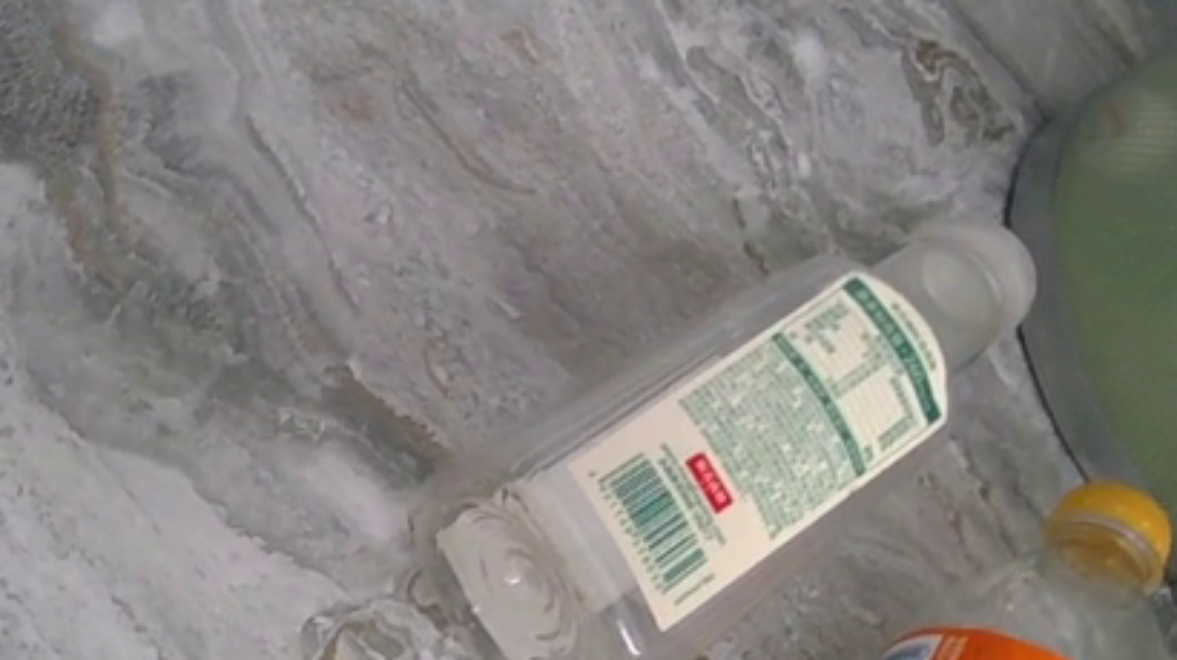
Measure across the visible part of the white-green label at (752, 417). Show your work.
Physical size ~ 4.0 cm
Opposite edges: (715, 364), (821, 515)
Apparent size = sqrt((821 - 715)**2 + (515 - 364)**2) = 184 px
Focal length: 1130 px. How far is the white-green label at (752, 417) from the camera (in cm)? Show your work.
Distance from the camera = focal length * physical size / apparent size = 1130 * 4.0 / 184 = 24.6 cm
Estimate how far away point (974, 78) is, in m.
0.427
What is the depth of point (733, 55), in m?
0.375
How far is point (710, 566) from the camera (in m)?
0.225
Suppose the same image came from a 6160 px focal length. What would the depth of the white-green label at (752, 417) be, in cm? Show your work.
Distance from the camera = focal length * physical size / apparent size = 6160 * 4.0 / 184 = 133.9 cm
